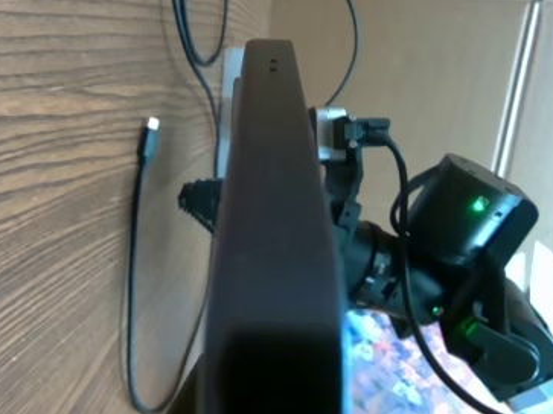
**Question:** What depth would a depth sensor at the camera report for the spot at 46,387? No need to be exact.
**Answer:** 25 centimeters

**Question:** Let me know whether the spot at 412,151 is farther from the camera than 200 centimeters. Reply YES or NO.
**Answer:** NO

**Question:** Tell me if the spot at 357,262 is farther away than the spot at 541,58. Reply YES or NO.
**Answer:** NO

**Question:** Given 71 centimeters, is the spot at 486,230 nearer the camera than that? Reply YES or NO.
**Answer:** YES

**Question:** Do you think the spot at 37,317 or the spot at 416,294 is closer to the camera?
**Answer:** the spot at 37,317

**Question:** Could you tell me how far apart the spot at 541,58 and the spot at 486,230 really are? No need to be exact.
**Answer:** 66 centimeters

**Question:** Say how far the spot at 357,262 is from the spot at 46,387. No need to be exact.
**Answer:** 21 centimeters

